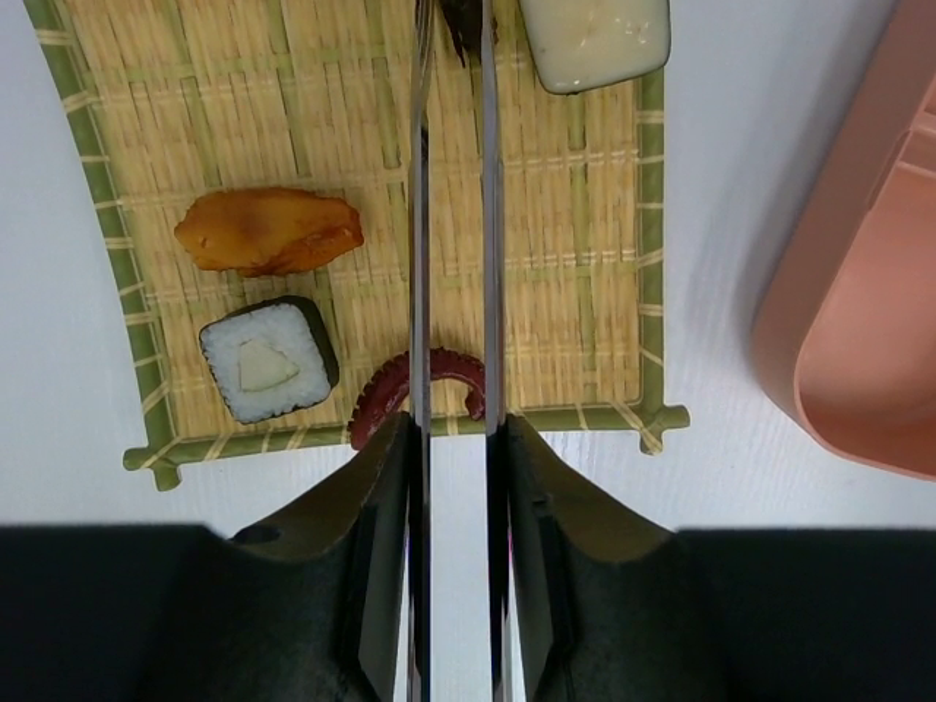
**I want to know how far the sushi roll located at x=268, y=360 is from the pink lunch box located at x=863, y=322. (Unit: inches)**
9.3 in

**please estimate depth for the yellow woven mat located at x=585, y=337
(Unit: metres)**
0.227 m

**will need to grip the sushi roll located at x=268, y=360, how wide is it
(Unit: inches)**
1.7 in

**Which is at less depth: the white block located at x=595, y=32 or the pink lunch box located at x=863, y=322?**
the white block

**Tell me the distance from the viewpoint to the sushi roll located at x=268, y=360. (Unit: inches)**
8.3 in

